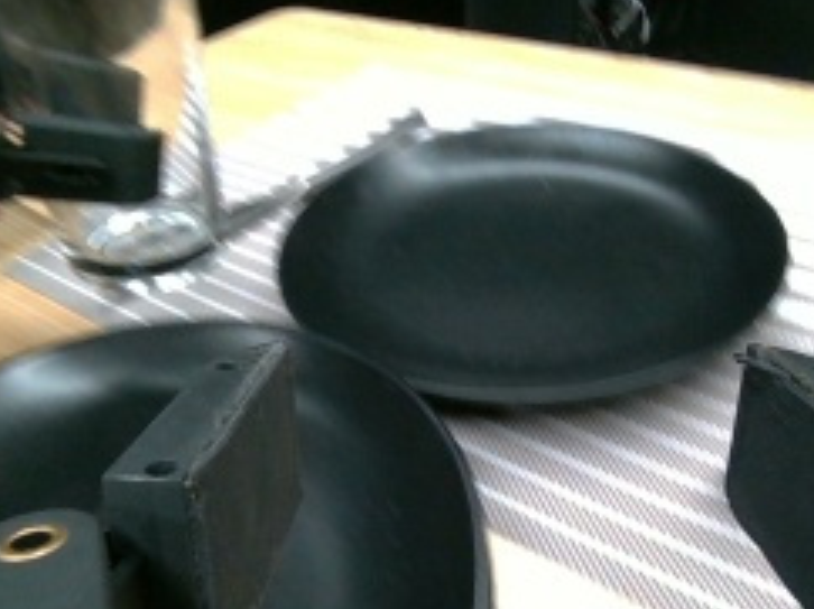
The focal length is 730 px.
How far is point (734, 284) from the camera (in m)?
0.29
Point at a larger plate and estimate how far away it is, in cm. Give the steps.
Position in the image: (533, 260)
Edge pixels: (280, 264), (785, 264)
Apparent size = 785 - 280 = 505 px
True size ≈ 20.4 cm
Distance from the camera = focal length · true size / apparent size = 730 · 20.4 / 505 = 29.5 cm
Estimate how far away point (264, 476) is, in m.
0.09
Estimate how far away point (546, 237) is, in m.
0.34
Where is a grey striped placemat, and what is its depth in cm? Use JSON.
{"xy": [597, 476], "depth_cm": 24.5}
